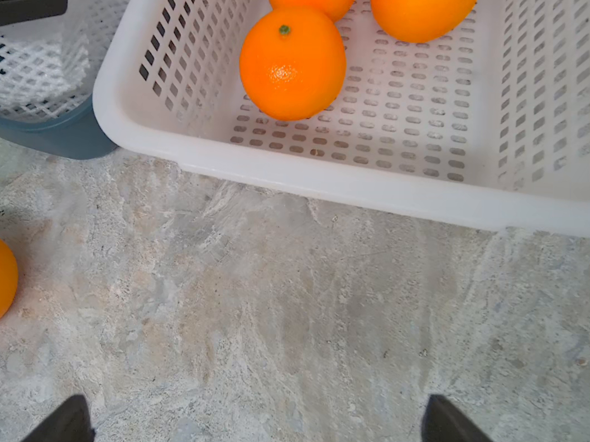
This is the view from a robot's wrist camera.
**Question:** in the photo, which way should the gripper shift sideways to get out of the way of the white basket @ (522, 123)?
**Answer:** left

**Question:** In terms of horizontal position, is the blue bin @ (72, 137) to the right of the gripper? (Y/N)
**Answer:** N.

